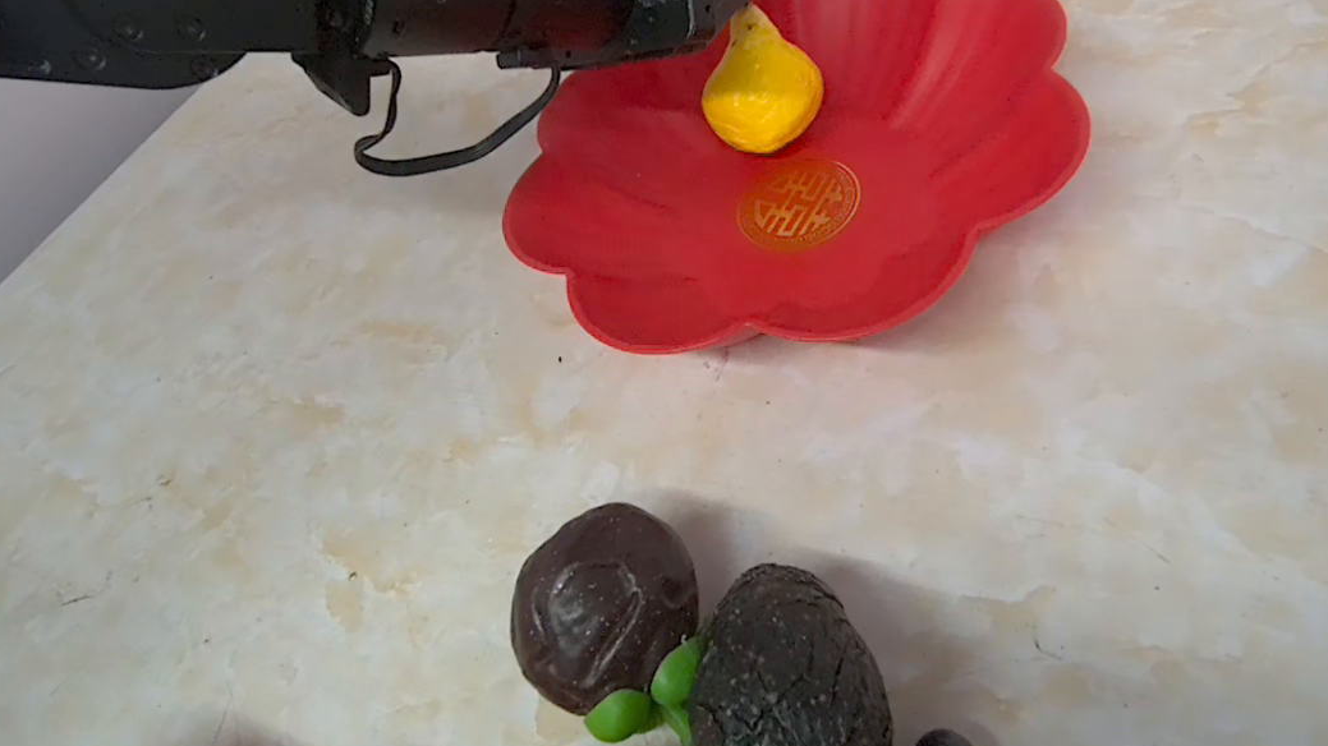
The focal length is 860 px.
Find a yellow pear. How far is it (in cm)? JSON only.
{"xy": [761, 90], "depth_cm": 40.6}
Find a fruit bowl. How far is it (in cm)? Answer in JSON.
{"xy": [978, 132], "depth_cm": 38.7}
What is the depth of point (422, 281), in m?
0.47
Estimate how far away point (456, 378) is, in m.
0.41
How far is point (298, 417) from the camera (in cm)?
42.5
